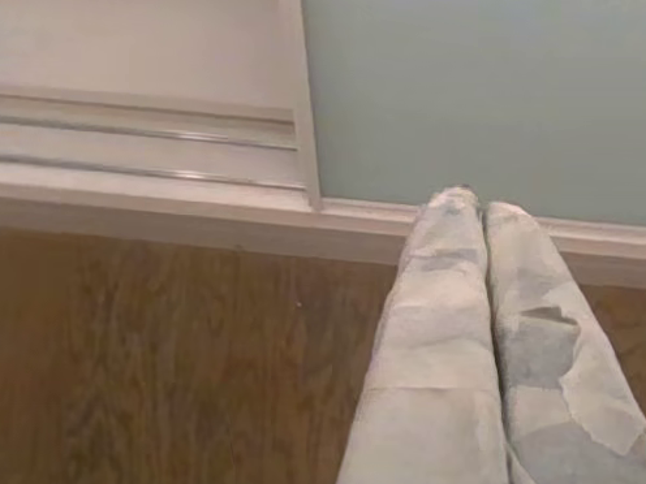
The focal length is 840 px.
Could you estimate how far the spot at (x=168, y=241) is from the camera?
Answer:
78.2cm, roughly.
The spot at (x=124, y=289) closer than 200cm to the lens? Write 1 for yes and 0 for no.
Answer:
1
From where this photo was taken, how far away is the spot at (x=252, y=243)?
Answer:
Roughly 76.9cm.
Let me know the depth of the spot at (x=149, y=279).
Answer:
77.1cm, roughly.
